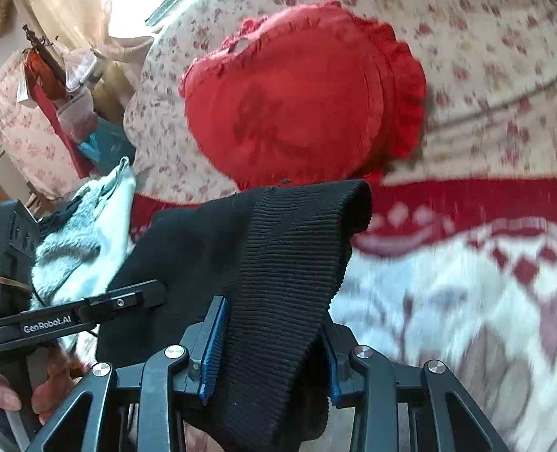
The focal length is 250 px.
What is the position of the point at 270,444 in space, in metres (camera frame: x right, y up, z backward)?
(-0.001, -0.078, -0.064)

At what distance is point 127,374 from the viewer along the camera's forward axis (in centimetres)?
6.3

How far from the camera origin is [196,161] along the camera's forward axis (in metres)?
0.62

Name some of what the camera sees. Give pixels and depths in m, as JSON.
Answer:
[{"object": "pants", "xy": [286, 245], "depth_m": 0.104}, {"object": "pale blue towel", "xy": [86, 228], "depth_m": 0.469}]

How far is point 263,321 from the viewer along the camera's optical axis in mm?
92

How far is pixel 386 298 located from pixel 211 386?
6.05 inches

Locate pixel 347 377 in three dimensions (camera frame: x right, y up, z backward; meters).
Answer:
(0.023, -0.048, -0.068)

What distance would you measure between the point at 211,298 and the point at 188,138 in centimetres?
58.8

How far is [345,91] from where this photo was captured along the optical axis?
28.2cm

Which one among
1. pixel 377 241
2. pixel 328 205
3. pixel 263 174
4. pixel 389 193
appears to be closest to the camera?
pixel 328 205

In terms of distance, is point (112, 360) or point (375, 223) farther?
point (375, 223)

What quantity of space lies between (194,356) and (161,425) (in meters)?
0.03

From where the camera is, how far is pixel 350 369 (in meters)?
0.07

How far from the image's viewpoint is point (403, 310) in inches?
6.42

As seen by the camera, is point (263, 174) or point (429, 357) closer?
point (429, 357)

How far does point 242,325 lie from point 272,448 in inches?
2.08

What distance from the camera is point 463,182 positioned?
0.757 ft

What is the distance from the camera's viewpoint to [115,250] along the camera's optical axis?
48.2 centimetres
